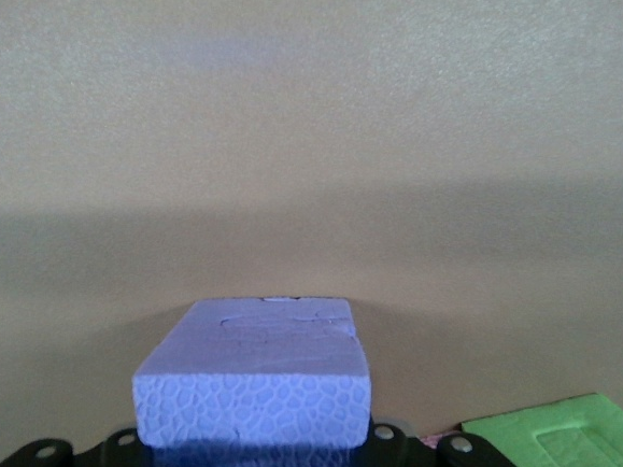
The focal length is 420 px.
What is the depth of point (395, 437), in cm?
11.1
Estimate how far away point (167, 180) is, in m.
0.148
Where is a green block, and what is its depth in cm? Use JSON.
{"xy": [575, 446], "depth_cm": 15.1}
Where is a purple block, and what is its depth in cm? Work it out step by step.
Position in the image: (249, 370)
Edge pixels: (136, 373), (368, 373)
Size in pixels = 368 - 136 = 232 px
Physical size: about 5.7 cm
Distance from the camera = focal length * physical size / size in pixels = 420 * 5.7 / 232 = 10.3 cm
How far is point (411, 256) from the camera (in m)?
0.157
